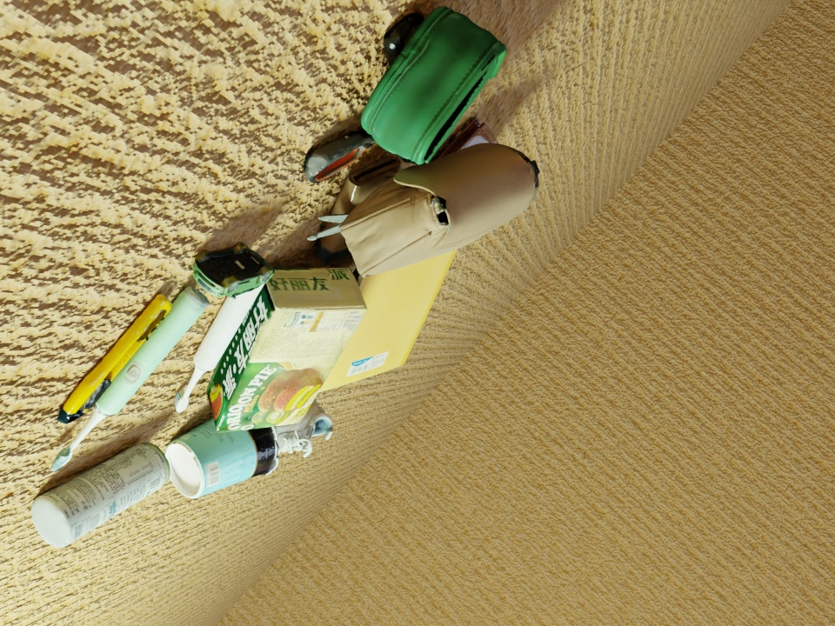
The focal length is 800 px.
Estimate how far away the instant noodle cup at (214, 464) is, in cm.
105.0
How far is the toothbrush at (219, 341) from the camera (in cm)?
84.8
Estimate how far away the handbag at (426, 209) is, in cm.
80.9
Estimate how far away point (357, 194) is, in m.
0.867
